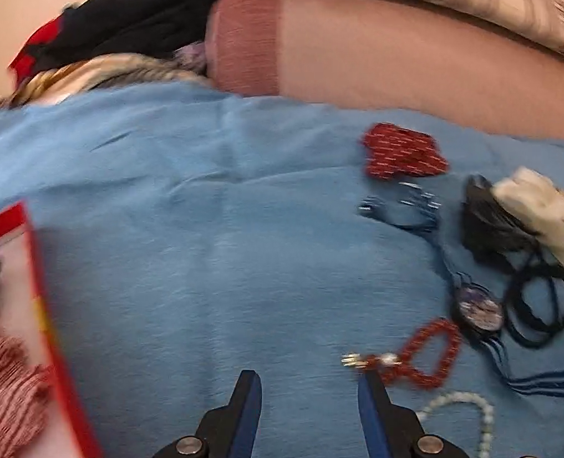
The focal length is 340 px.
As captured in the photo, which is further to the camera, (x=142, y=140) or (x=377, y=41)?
(x=377, y=41)

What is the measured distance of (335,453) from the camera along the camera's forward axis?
0.129 metres

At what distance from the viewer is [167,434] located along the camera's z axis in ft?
0.430

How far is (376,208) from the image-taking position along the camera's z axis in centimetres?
25.1

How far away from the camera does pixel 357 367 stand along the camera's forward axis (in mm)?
163

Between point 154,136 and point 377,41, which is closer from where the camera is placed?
point 154,136

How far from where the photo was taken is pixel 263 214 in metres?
0.245

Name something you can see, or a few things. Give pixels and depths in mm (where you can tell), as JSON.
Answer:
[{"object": "blue blanket", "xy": [214, 265], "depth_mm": 207}, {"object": "cream scrunchie", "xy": [547, 213], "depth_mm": 191}, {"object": "red bead bracelet", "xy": [428, 360]}, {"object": "white pearl bracelet", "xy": [467, 412]}, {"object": "red patterned bow", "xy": [400, 152], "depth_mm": 268}, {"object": "red tray", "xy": [37, 276], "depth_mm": 170}]

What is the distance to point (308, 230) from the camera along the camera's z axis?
234 millimetres

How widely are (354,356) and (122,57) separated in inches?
20.36

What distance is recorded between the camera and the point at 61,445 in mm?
113

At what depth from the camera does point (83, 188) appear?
270 mm

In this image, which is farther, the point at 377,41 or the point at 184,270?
the point at 377,41

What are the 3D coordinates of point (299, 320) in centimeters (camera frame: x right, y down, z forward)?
(0.9, 5.0, 18.1)

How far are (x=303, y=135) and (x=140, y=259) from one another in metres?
0.215

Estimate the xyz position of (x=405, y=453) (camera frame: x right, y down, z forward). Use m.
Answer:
(0.029, 0.053, 0.065)

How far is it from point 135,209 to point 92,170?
10.1 centimetres

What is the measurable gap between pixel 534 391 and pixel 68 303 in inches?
11.56
